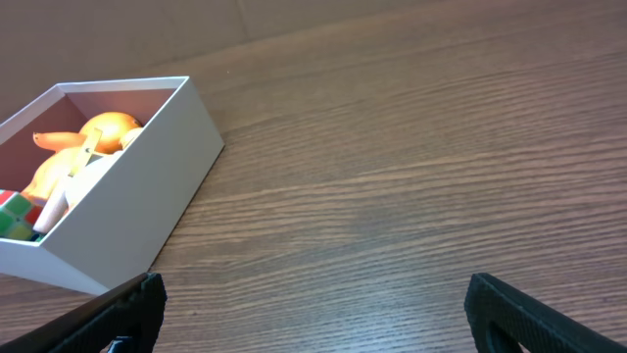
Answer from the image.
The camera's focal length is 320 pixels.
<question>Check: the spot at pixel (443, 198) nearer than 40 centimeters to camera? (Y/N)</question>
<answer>Y</answer>
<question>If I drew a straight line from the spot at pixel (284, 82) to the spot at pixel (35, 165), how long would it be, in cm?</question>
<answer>about 31.0 centimeters</answer>
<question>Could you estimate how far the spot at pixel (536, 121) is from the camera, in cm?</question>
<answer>about 30.4 centimeters</answer>
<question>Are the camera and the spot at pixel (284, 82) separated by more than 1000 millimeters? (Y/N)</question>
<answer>N</answer>
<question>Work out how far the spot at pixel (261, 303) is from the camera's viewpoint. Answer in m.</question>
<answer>about 0.235 meters</answer>
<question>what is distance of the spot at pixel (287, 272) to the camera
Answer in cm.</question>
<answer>about 24.8 centimeters</answer>
